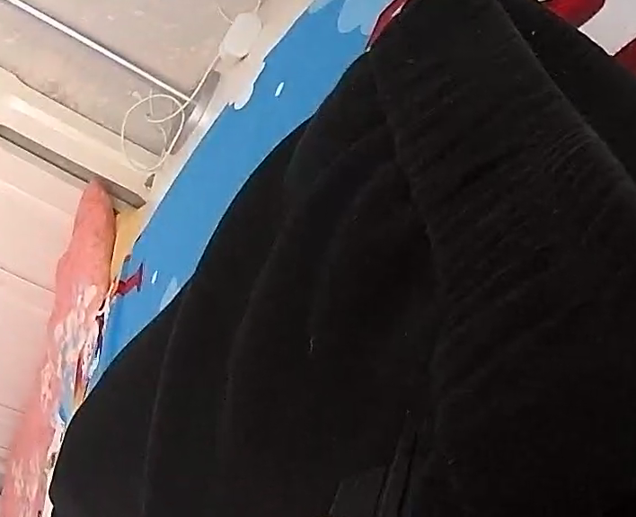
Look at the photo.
Pick the nearer of the point at <304, 301> and the point at <13, 262>.
A) the point at <304, 301> B) the point at <13, 262>
-> A)
Pick the nearer of the point at <361, 33> and the point at <32, 178>.
A) the point at <361, 33> B) the point at <32, 178>
-> A)
Pick the nearer of the point at <228, 10> and the point at <598, 69>.
A) the point at <228, 10> B) the point at <598, 69>
-> B)
Quick check: how far is the point at <228, 10> from the point at <361, 33>?
A) 97 centimetres B) 146 centimetres C) 64 centimetres
-> C)
